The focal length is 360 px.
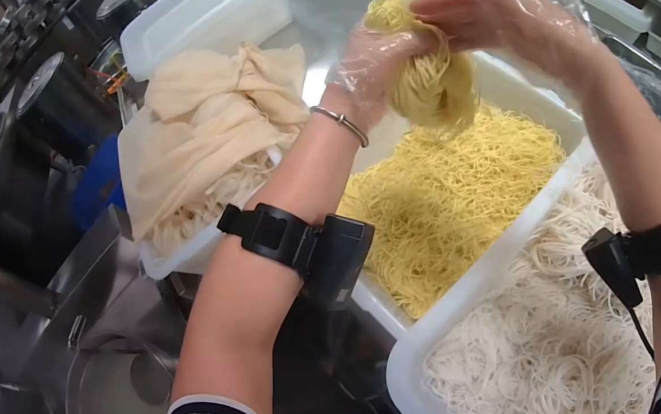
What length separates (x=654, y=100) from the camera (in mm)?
542

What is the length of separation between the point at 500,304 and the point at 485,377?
0.344ft

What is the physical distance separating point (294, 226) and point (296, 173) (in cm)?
4.1

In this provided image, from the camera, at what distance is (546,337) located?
380mm

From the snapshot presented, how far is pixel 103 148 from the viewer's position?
6.202ft

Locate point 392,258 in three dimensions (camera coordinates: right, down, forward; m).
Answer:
(0.092, 0.077, 0.521)

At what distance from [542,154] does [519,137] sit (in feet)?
0.156

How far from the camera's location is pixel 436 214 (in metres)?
0.518

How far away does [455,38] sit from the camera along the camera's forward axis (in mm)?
265

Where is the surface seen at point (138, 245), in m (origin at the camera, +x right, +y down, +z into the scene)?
(-0.363, 0.079, 0.594)

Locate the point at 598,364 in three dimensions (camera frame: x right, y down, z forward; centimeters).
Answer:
(31.2, 20.6, 30.6)

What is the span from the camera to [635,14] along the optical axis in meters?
1.020

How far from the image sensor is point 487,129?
1.780 feet

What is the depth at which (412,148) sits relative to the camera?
61.4 cm

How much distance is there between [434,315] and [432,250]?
0.475 feet

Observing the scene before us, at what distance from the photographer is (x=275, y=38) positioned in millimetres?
965
